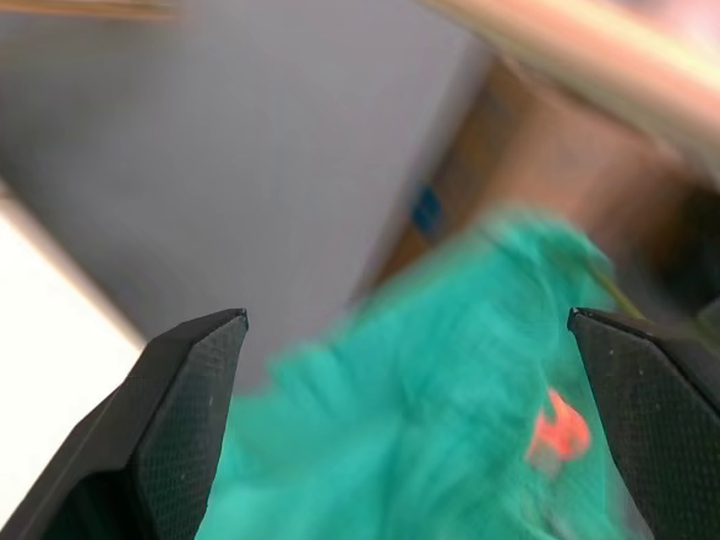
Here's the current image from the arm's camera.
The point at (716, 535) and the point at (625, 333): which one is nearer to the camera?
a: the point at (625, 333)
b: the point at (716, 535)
b
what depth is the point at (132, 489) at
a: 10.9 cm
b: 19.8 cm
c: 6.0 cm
c
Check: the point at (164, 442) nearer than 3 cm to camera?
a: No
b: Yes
a
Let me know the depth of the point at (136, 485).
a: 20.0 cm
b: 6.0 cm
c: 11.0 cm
b
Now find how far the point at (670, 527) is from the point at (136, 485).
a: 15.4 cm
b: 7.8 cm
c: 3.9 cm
b
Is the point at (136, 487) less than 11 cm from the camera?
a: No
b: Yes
b
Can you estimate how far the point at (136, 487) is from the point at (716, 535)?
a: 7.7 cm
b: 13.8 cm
a
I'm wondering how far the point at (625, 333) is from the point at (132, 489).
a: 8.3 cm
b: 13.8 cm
a
